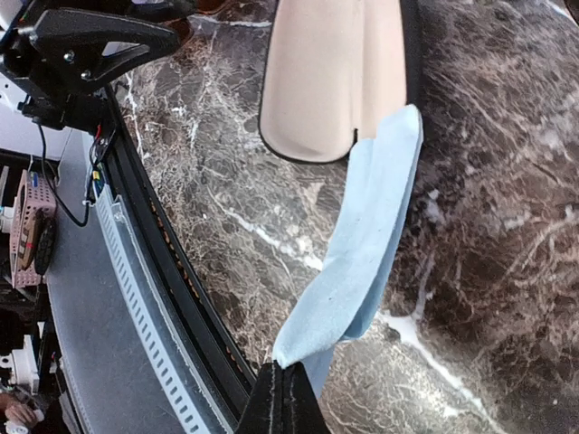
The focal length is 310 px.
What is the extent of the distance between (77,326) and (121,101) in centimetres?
39.1

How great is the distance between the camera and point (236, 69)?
26.7 cm

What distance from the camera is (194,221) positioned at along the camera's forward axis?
0.894ft

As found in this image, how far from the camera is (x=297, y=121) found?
0.176 meters

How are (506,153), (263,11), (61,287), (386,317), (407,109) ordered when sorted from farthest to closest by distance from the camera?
(61,287)
(263,11)
(386,317)
(506,153)
(407,109)

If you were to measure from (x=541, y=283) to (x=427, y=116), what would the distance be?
113 millimetres

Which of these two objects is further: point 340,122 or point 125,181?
point 125,181

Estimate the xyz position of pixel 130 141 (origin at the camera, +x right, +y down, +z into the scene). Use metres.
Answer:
(-0.204, -0.104, 0.381)

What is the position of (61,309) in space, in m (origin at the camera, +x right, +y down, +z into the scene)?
(-0.447, 0.188, 0.506)

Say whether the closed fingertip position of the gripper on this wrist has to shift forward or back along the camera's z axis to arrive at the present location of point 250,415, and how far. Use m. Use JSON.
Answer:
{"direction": "back", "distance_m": 0.030}

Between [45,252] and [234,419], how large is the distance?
604 millimetres

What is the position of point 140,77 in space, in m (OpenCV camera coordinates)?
(-0.211, -0.211, 0.402)

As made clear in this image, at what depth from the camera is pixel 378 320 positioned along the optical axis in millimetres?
166

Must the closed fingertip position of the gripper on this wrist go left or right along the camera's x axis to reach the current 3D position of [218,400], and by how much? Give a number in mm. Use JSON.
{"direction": "left", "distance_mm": 54}

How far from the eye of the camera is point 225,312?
0.237 m

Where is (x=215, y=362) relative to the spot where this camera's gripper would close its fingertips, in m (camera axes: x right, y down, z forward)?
(-0.055, 0.069, 0.144)

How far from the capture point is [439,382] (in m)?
0.139

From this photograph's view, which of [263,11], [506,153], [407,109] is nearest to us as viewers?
[407,109]

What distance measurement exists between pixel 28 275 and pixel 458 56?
0.894 m

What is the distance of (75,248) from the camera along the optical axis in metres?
0.466

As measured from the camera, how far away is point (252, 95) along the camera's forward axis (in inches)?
9.81

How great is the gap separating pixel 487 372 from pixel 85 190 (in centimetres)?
56.5

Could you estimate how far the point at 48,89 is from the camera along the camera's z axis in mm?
140

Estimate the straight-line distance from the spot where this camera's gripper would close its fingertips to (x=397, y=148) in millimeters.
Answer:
90

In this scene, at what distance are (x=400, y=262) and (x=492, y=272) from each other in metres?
0.052

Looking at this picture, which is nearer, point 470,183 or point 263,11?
point 470,183

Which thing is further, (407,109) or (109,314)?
(109,314)
